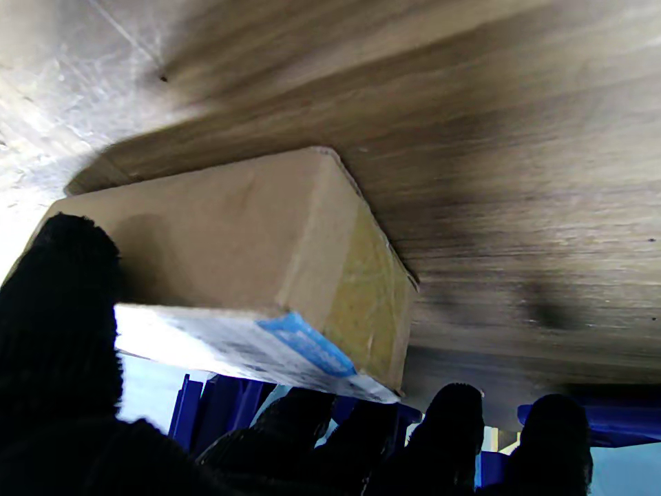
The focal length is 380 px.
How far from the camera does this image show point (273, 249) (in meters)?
0.071

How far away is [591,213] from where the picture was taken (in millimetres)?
90

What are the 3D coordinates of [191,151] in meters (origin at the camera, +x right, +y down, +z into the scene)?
(-0.039, -0.027, 0.105)

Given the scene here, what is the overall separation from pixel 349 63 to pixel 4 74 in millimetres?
93

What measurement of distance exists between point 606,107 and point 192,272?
83 millimetres

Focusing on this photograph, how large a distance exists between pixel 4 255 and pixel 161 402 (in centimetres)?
58.1

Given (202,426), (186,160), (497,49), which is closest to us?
(497,49)

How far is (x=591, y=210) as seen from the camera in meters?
0.089

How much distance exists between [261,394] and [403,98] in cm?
30.0

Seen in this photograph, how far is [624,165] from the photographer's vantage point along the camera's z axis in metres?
0.076

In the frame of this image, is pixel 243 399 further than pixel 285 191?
Yes

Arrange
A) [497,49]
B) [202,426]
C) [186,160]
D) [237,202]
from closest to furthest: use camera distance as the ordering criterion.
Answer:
[497,49], [237,202], [186,160], [202,426]

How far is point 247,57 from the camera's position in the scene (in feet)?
0.246

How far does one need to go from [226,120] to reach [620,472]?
23.7 centimetres

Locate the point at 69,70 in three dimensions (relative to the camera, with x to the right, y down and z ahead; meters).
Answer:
(-0.063, -0.043, 0.090)

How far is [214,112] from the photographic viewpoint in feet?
0.297

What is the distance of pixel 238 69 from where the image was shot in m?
0.078

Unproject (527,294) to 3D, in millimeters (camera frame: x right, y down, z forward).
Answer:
(68, 16, 130)

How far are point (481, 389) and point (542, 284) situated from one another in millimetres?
173

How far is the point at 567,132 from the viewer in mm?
72

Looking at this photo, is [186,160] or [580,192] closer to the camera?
[580,192]

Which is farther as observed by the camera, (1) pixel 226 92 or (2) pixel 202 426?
(2) pixel 202 426

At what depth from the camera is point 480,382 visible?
250mm
